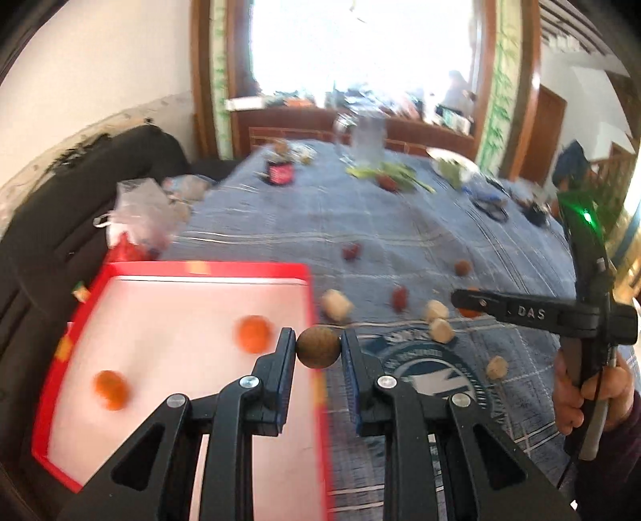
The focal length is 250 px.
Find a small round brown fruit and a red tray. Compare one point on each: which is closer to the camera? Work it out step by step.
Small round brown fruit: pixel (319, 348), depth: about 11.5 cm
Red tray: pixel (208, 269), depth: about 25.9 cm
Comparison: 11.5 < 25.9
Closer to the camera: small round brown fruit
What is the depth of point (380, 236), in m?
0.36
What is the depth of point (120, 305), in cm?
22.2
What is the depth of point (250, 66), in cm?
99.5
